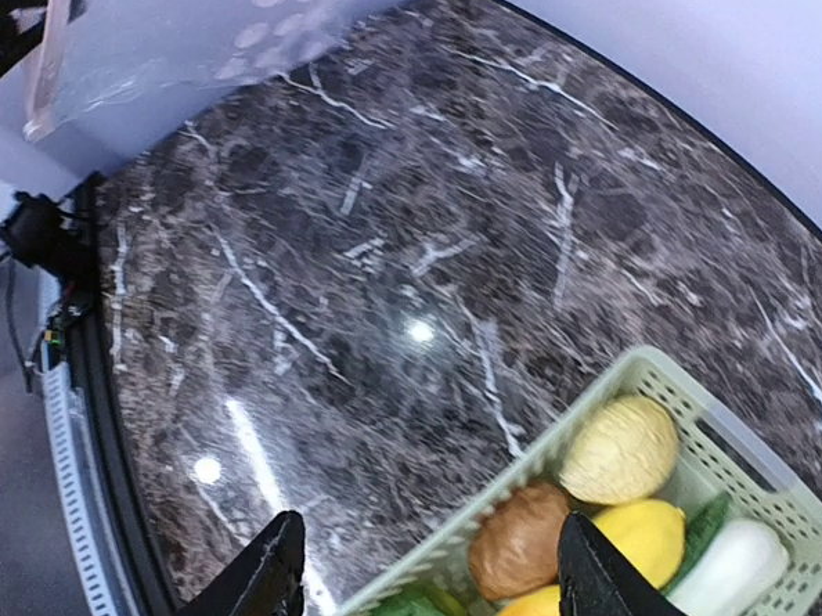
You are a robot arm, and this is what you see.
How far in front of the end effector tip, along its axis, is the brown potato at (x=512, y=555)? Around 0.105 m to go.
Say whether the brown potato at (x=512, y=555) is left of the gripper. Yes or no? No
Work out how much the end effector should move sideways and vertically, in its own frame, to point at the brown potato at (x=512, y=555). Shift 0.050 m right and 0.169 m down.
